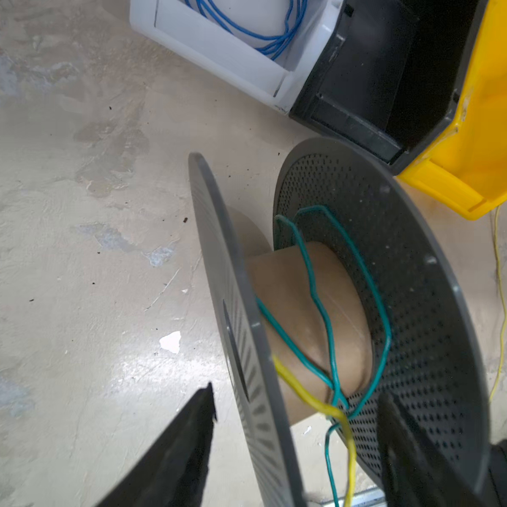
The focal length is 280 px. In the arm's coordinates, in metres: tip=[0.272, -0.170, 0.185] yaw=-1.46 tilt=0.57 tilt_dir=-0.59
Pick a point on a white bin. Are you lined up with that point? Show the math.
White bin: pixel (214, 48)
Where the gripper would land: (218, 299)
Gap right in the picture ≈ -0.007 m
Gap up in the picture ≈ 0.176 m
Picture right, in the arm's axes = (cos(yaw), sin(yaw)) = (cos(-1.46), sin(-1.46)) = (0.111, -0.994)
Picture up, in the arm's axes = (-sin(yaw), cos(yaw)) = (0.994, 0.111)
Move = gap right × picture right + gap up × picture up = -0.007 × (0.111, -0.994) + 0.176 × (0.994, 0.111) = (0.174, 0.026) m
Goal = tip + move = (0.272, -0.170) + (0.174, 0.026) = (0.446, -0.144) m
Length of the move = √(0.174² + 0.026²) = 0.176 m
Lined up (within 0.02 m)? 0.176 ≥ 0.02, so no
